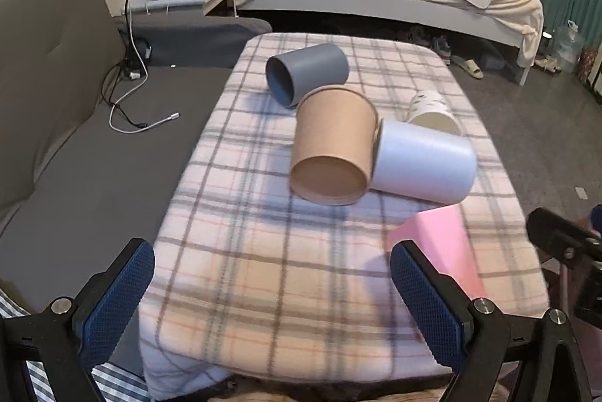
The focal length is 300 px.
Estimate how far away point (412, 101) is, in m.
0.341
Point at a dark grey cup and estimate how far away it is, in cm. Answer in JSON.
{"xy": [297, 72], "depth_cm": 36.9}
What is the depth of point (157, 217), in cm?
53.6
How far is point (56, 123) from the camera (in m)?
0.670
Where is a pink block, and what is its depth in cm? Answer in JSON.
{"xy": [437, 232], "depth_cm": 19.4}
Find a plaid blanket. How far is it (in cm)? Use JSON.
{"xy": [270, 284], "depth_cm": 23.7}
